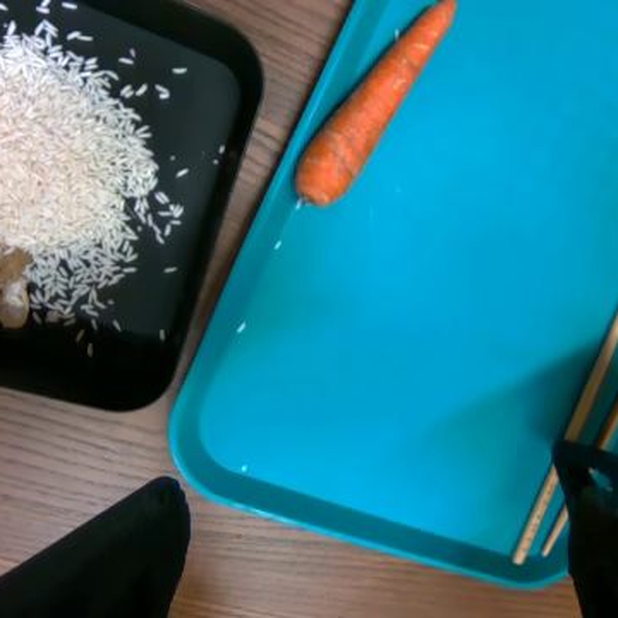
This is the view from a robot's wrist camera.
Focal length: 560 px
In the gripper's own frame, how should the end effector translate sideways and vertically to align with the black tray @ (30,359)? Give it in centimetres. Move the gripper 17.9 cm left and 7.5 cm down.
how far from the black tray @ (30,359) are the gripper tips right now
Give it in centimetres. roughly 25.8 cm
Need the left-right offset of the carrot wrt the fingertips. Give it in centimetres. About 1.9 cm left.
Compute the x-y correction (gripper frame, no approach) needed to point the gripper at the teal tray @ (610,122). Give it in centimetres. The alignment correction needed for the teal tray @ (610,122) in the end effector's frame is 13.8 cm right and 2.6 cm up.
